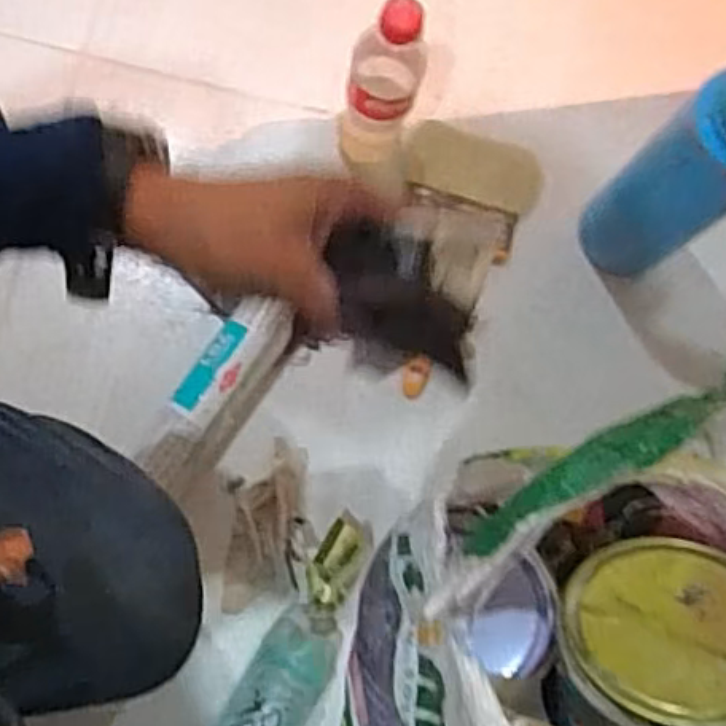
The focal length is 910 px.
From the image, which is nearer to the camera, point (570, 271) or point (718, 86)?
point (718, 86)

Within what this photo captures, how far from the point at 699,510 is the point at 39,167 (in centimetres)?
37.3

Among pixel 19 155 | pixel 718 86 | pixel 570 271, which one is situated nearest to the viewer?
pixel 19 155

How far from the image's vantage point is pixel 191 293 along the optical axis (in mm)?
753

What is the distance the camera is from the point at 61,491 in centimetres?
43.7

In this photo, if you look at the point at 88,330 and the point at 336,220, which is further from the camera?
the point at 88,330

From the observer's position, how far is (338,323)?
1.368 ft

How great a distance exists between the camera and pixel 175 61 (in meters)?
0.79

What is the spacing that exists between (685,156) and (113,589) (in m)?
0.49

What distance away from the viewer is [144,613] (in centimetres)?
43.9

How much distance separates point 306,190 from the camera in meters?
0.43

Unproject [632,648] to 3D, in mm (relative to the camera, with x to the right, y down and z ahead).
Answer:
(117, 125, 406)

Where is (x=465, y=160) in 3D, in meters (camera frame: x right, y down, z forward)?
(0.087, -0.174, 0.791)

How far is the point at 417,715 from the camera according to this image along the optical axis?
1.301 ft

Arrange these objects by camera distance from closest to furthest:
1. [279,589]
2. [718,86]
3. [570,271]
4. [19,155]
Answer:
1. [19,155]
2. [718,86]
3. [279,589]
4. [570,271]

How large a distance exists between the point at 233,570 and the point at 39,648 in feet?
0.95

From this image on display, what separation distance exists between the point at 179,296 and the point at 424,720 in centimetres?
45.4

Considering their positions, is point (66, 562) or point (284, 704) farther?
point (284, 704)

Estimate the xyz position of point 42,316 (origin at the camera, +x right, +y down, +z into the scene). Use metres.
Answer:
(-0.263, -0.039, 0.725)

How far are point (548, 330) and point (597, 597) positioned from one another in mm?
383

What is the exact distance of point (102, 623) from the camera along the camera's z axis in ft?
1.40

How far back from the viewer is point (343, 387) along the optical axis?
746mm

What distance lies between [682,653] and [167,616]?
0.24 metres
